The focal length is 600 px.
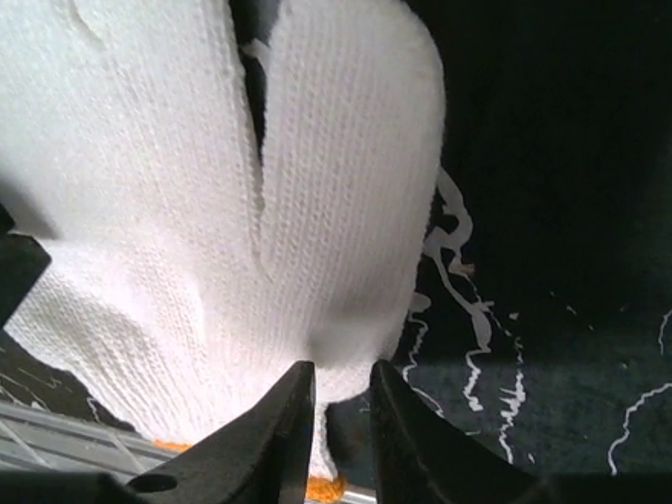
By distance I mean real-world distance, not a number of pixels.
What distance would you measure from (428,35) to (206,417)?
137mm

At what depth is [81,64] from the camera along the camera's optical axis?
11.2 centimetres

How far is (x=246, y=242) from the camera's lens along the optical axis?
0.126 meters

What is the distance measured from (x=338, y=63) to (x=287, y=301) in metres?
0.058

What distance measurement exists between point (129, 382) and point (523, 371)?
11.6cm

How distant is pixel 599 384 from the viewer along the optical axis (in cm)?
12.9

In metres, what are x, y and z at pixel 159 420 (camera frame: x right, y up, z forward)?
(-0.058, -0.056, 0.195)

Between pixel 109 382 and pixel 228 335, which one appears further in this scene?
pixel 109 382

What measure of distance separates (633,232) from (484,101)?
3.5 centimetres

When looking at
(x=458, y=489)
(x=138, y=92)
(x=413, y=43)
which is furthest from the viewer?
(x=138, y=92)

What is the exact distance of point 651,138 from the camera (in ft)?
0.294

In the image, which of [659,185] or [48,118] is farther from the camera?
[48,118]

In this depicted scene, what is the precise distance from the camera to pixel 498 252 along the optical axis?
11.5 centimetres

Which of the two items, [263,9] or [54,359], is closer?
[263,9]

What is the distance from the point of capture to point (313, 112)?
100 mm

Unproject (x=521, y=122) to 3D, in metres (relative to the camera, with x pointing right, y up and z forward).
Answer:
(0.030, 0.020, 0.096)

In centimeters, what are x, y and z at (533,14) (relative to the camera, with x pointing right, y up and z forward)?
(2.7, 3.3, 8.4)

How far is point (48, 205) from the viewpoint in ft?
0.478

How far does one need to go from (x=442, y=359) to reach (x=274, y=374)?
44mm

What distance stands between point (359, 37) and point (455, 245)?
0.045m

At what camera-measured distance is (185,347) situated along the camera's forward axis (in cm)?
16.5

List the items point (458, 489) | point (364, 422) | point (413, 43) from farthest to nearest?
point (364, 422) → point (413, 43) → point (458, 489)

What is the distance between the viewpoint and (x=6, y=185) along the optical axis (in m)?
0.147
